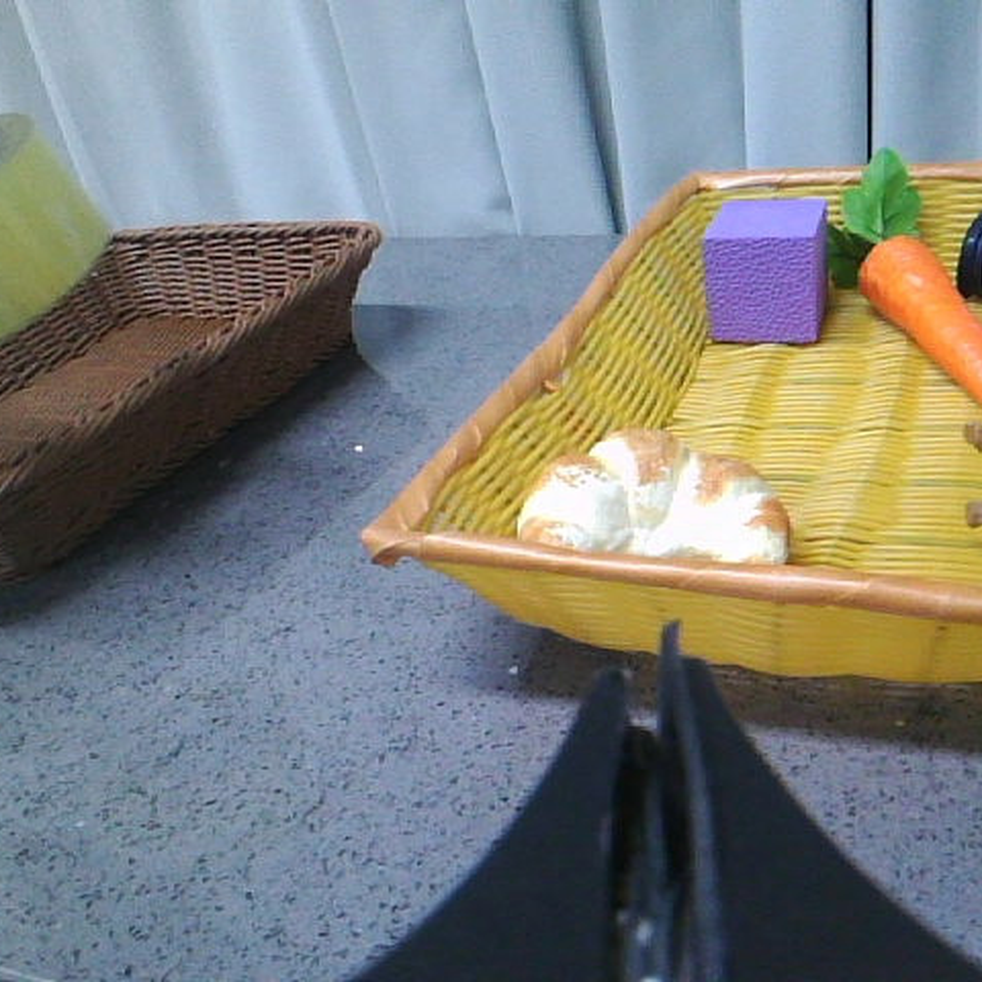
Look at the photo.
teleop here, will the purple block fit between the pads at 4 cm open? (Y/N) Answer: N.
Give me the depth of the yellow basket. Tell me briefly. Answer: 27.7 cm or so.
